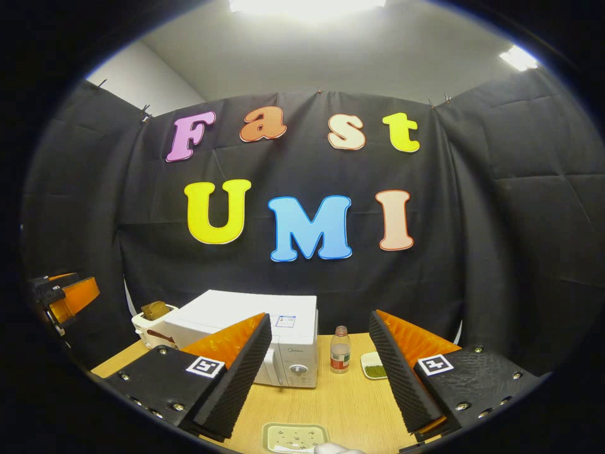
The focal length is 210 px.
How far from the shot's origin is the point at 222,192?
85.2cm

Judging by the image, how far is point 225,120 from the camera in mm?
871

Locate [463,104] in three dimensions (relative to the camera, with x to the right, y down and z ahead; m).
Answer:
(0.863, -0.791, 0.633)

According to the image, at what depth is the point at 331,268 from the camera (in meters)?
0.84

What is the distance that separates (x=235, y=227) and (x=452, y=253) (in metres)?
1.06

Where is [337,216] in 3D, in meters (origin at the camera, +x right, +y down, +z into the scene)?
(0.148, -0.050, 0.847)

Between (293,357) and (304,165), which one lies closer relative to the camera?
(293,357)

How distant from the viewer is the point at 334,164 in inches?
33.76

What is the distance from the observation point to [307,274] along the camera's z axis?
83.8cm

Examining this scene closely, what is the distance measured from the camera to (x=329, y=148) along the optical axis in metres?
0.86

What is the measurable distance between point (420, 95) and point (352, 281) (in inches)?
58.89

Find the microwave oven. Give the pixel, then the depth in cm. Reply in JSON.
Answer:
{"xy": [295, 340], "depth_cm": 37.7}

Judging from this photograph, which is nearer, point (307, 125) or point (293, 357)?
point (293, 357)

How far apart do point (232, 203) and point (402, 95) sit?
137.0cm

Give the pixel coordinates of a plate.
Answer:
(294,436)

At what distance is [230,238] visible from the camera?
84.1 cm

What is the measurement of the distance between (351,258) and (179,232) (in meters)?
0.81

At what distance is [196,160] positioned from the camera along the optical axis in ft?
2.81

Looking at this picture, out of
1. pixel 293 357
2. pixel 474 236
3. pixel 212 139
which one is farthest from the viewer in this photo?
pixel 212 139
